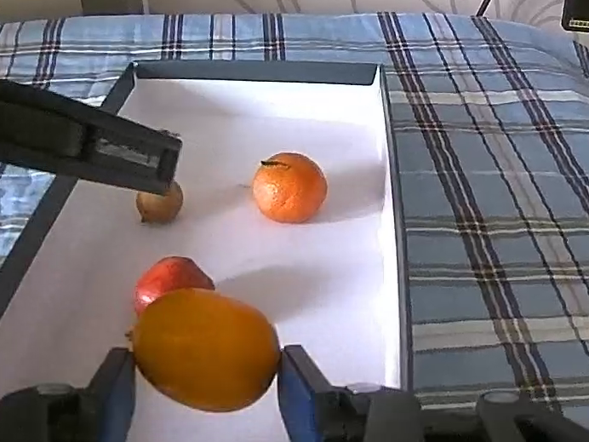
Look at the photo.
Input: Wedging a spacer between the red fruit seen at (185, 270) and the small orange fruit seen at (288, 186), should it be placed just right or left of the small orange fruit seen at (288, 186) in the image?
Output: left
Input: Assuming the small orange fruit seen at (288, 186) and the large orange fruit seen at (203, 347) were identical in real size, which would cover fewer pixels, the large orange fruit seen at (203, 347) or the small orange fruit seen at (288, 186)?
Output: the small orange fruit
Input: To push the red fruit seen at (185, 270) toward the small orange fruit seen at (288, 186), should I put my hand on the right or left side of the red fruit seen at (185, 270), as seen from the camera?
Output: left
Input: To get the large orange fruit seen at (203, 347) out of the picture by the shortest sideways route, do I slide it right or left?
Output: left
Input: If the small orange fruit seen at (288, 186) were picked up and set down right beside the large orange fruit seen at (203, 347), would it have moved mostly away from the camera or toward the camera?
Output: toward the camera
